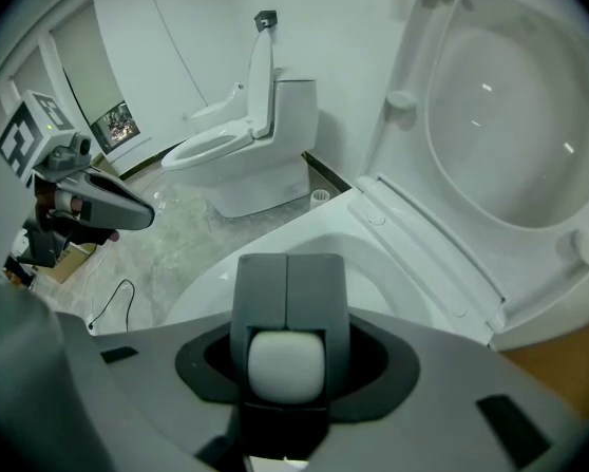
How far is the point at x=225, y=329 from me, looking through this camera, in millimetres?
About 68 mm
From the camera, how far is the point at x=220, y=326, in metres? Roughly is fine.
About 0.07 m
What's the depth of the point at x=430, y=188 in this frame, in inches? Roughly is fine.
About 8 in
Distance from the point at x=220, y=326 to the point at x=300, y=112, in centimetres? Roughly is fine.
About 72 cm
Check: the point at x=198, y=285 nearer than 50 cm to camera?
Yes
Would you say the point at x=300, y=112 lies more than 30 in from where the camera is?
No
